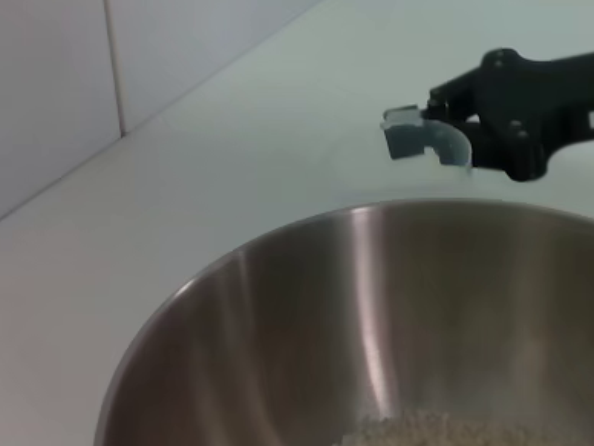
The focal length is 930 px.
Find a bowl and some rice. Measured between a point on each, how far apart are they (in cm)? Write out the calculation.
Bowl: at (561, 325), depth ~ 37.8 cm
Rice: at (421, 442), depth ~ 37.1 cm
Offset across the image ~ 7.2 cm
Depth offset = 37.8 - 37.1 = 0.7 cm
Total distance = sqrt(offset across the image**2 + depth offset**2) = sqrt(7.2**2 + 0.7**2) = 7.2 cm
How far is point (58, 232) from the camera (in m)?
0.513
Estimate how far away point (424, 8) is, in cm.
81.4
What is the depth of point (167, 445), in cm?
30.4
